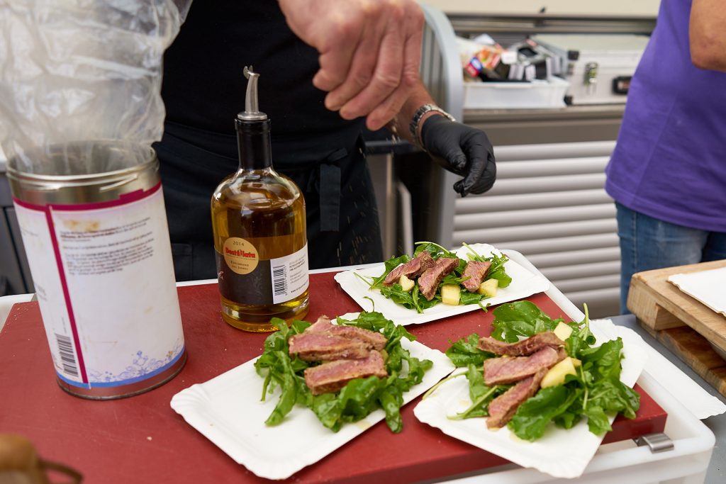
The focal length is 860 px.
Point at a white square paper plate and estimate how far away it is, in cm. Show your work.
Pixel: (439, 310)
Edge pixels: (351, 296), (548, 281)
Span in pixels = √((548 - 351)² + (296 - 281)²) = 198 px
Actual span ≈ 22.6 cm
Depth = focal length · actual span / span in pixels = 860 · 22.6 / 198 = 98.2 cm
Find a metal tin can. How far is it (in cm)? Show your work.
Pixel: (101, 266)
Edge pixels: (77, 144), (127, 395)
Span in pixels = √((127 - 77)² + (395 - 144)²) = 256 px
Actual span ≈ 22.6 cm
Depth = focal length · actual span / span in pixels = 860 · 22.6 / 256 = 75.9 cm
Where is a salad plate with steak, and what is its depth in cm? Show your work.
Pixel: (538, 387)
Edge pixels: (416, 407), (640, 370)
Span in pixels = √((640 - 416)² + (407 - 370)²) = 227 px
Actual span ≈ 20.7 cm
Depth = focal length · actual span / span in pixels = 860 · 20.7 / 227 = 78.4 cm
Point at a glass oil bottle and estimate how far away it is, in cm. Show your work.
Pixel: (259, 231)
Edge pixels: (250, 67), (266, 329)
Span in pixels = √((266 - 250)² + (329 - 67)²) = 262 px
Actual span ≈ 26.4 cm
Depth = focal length · actual span / span in pixels = 860 · 26.4 / 262 = 86.7 cm
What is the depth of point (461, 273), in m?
1.008
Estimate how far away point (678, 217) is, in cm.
140.8
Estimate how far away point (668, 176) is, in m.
1.417
